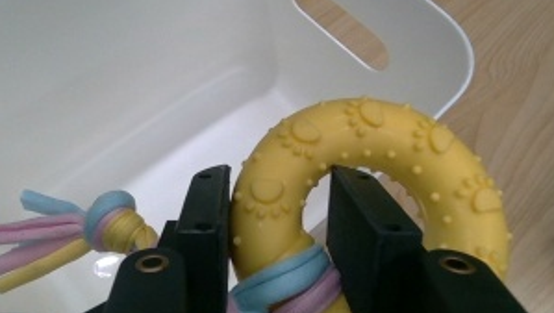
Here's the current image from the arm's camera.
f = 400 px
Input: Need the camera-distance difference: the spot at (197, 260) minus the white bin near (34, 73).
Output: around -15.0 centimeters
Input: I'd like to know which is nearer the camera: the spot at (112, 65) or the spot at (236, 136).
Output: the spot at (112, 65)
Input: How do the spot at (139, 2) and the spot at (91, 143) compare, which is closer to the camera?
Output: the spot at (139, 2)
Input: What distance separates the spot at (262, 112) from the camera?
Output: around 33.5 centimeters
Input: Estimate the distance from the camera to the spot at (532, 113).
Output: around 35.9 centimeters
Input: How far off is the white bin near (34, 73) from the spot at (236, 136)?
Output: around 15.1 centimeters
